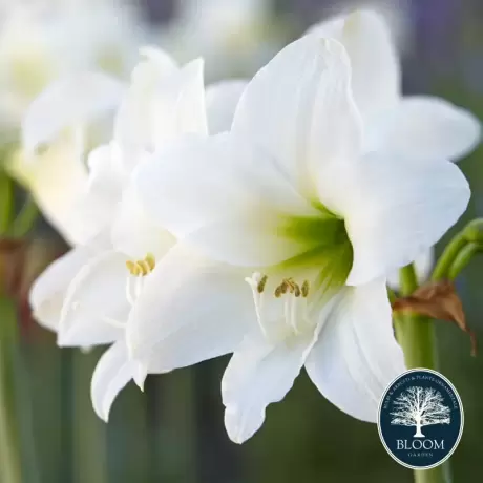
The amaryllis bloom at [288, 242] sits 50.2 centimetres from the camera.
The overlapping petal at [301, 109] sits 46.5 centimetres from the camera.
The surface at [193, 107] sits 47.6 centimetres from the camera.
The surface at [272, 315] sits 48.7 centimetres from the camera.
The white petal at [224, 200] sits 47.3 centimetres from the camera.
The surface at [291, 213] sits 49.3 centimetres from the camera.
